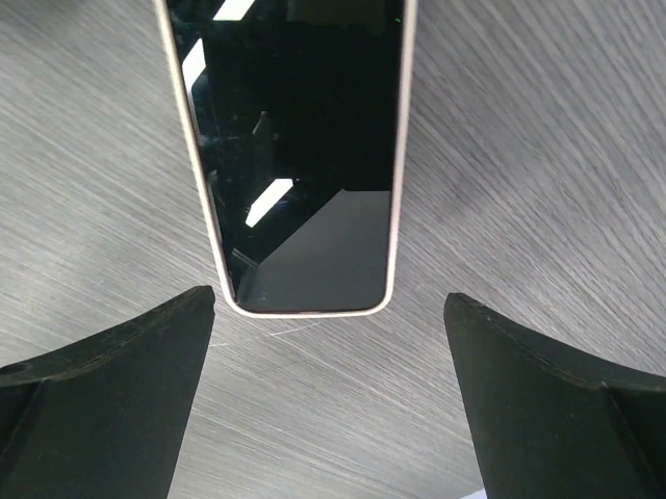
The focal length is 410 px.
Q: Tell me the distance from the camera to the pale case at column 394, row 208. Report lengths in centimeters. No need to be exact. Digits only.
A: 16
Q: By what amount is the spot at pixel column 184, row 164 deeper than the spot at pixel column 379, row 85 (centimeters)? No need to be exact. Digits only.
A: 3
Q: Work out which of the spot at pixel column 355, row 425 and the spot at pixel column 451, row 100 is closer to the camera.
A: spot at pixel column 451, row 100
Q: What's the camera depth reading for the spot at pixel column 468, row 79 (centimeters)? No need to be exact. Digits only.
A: 14
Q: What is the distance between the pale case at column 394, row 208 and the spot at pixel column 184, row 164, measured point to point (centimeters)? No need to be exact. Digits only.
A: 8
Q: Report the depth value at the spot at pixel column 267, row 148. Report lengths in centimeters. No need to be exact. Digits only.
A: 15
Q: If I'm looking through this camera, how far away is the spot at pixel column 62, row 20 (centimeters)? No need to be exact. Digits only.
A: 13
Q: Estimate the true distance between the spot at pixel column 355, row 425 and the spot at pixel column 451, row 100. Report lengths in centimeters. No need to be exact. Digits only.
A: 22
